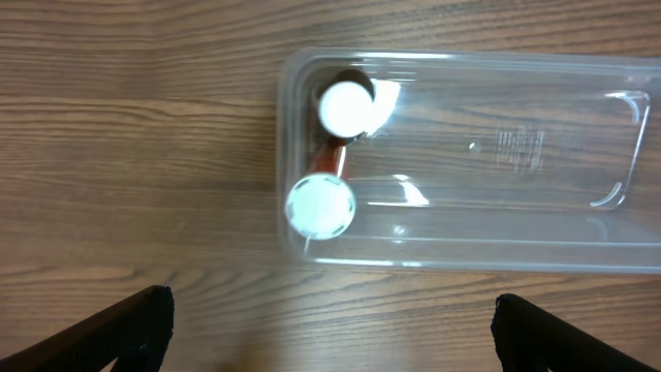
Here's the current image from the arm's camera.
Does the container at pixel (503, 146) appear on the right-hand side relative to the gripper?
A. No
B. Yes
B
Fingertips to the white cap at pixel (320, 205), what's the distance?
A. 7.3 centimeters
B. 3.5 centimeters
A
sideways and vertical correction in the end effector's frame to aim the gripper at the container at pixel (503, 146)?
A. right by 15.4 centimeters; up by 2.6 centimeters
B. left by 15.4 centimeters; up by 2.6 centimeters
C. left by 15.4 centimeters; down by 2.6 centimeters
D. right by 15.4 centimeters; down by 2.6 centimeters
D
